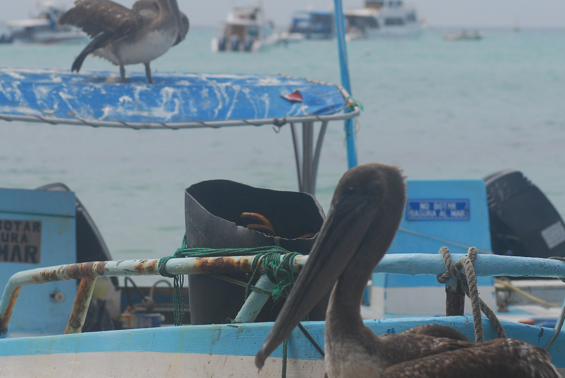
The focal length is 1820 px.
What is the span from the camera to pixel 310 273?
5776 mm

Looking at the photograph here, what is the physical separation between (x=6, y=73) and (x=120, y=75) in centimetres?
100

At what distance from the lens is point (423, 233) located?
16299 mm

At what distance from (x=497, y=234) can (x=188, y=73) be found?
3742mm

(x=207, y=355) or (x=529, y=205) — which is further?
(x=529, y=205)

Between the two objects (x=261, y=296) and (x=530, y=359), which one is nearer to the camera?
(x=530, y=359)

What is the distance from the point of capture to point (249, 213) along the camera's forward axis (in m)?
8.63

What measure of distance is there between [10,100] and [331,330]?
7.86 meters

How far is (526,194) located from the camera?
19015 millimetres

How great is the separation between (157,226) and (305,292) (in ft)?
102

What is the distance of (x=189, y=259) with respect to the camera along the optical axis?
7.94 m

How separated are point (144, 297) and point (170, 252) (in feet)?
49.2

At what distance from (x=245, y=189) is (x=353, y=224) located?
3.63m

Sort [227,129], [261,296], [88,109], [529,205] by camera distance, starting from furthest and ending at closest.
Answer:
1. [227,129]
2. [529,205]
3. [88,109]
4. [261,296]

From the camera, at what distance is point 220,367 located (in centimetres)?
800

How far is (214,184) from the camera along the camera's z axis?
9.48 m

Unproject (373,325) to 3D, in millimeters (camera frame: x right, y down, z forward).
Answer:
(388, 582, 7757)

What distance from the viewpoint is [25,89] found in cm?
1367

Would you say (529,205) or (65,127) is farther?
(65,127)

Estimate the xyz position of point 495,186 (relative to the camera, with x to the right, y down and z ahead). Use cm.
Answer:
(220, -2, 1879)

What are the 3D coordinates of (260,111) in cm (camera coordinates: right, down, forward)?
(-16, -58, 1352)

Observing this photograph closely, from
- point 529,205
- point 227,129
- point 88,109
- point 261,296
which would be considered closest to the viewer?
point 261,296

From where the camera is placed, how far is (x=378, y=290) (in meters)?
15.6
